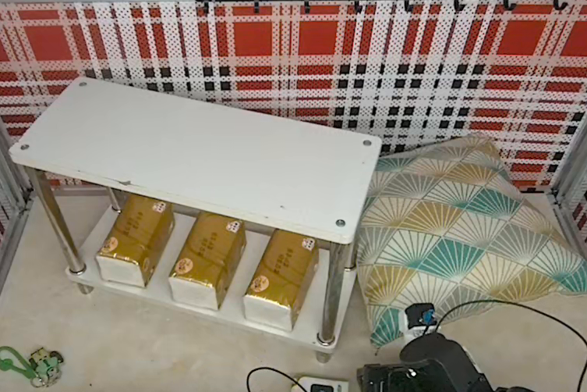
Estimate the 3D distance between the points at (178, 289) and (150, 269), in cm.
7.9
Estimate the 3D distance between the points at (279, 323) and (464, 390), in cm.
37.6
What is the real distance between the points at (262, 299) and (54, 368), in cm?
37.5
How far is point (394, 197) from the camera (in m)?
0.997
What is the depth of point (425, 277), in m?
0.910
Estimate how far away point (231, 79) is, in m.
1.083
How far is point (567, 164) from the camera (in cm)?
121.6
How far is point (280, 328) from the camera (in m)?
0.939
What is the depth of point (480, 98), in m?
1.123
